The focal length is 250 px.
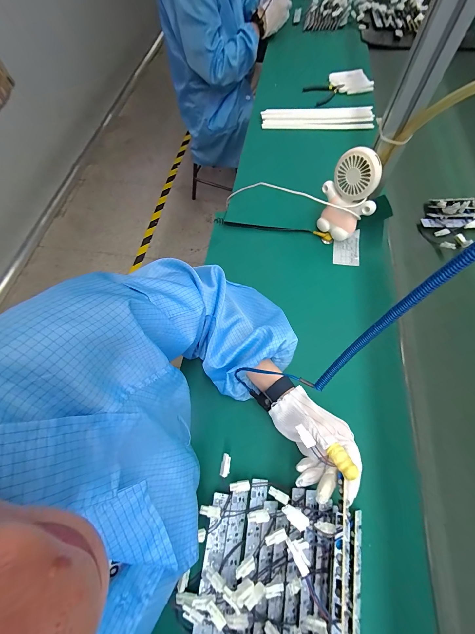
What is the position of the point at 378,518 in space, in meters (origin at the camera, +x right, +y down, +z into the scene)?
(0.201, 0.287, 0.359)

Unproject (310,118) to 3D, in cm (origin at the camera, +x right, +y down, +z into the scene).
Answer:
(22.1, -60.0, 76.0)

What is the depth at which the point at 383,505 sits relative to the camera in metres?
0.366

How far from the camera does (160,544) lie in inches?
7.95

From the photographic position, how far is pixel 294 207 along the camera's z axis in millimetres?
524

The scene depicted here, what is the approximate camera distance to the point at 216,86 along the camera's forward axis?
109.0 cm

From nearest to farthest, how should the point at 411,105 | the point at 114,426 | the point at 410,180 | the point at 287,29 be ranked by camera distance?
the point at 114,426
the point at 411,105
the point at 410,180
the point at 287,29

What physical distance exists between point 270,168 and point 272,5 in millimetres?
663

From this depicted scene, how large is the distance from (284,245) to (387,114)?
0.252m

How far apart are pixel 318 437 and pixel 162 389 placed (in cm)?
19.2

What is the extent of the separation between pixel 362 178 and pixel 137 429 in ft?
1.640

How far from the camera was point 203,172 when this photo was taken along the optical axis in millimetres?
1825

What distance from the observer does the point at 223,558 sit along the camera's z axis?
1.020 feet

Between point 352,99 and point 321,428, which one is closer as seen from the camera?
point 321,428

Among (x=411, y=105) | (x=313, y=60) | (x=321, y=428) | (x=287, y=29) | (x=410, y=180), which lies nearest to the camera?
(x=321, y=428)

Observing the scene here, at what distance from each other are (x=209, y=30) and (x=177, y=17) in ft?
0.705

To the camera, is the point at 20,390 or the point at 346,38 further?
the point at 346,38

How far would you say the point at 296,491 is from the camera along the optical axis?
13.26 inches

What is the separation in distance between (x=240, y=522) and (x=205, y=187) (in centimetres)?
173.5

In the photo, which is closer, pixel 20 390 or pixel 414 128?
pixel 20 390

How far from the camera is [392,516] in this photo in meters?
0.352

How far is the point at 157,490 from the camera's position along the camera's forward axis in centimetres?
23.7

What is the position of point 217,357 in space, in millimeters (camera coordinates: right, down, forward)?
(-30, 59, 367)
